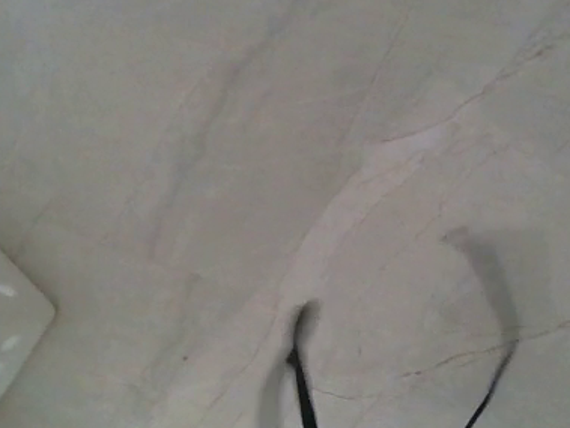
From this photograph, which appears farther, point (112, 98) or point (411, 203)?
point (112, 98)

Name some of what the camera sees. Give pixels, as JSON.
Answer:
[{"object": "black cable", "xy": [304, 395]}]

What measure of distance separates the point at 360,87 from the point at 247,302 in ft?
0.31

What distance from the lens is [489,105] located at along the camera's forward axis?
208 mm

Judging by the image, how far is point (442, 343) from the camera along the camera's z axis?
20.8 cm

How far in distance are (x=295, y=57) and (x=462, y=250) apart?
9.8 cm

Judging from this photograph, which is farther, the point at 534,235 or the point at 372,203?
the point at 372,203

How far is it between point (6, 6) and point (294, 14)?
14.5 centimetres

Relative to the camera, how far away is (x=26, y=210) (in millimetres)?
275

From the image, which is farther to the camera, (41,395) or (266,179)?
(41,395)

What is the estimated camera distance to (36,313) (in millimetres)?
252

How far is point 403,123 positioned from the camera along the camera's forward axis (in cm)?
21.8

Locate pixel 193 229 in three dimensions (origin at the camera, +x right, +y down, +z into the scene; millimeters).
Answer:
(-37, 6, 245)

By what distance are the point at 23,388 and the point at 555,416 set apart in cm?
22.5

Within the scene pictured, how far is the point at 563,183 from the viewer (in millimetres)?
198

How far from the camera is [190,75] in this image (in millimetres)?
250

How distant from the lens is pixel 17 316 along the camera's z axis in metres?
0.24

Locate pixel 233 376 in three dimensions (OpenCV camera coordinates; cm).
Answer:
(-2.0, 6.5, 23.4)
